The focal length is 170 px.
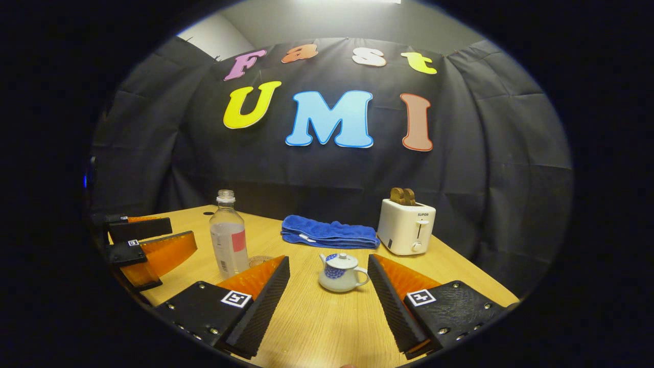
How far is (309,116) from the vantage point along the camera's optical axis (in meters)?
0.624

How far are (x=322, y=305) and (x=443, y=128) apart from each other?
86.2 cm

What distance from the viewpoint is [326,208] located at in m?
0.659

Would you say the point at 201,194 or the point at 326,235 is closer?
the point at 326,235

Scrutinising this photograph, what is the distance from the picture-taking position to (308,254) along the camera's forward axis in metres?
0.401

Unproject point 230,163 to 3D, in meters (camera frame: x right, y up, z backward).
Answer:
(-0.455, 0.127, -0.657)

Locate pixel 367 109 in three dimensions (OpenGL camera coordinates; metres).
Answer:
(0.166, 0.376, -0.608)

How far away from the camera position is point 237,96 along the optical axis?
0.631m

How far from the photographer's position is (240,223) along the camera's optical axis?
20.7cm

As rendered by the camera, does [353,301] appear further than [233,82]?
No

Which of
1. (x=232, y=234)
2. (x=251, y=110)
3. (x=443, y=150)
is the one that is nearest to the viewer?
(x=232, y=234)

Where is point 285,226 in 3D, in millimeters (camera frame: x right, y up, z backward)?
(-141, -147, -521)

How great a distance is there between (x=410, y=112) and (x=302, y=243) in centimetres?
74.1

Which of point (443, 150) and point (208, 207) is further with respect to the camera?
point (208, 207)

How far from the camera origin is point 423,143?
0.602 m

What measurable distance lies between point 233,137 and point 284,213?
1.561ft

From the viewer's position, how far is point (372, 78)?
1.994 ft

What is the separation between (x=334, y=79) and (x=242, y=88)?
1.611 feet

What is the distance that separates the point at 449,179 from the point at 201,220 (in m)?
1.064

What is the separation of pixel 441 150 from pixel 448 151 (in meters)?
0.040

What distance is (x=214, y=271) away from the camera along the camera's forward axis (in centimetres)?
22.9

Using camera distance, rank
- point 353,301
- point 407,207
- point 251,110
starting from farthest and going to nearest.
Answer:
point 251,110 > point 407,207 > point 353,301

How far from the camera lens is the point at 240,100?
632 millimetres
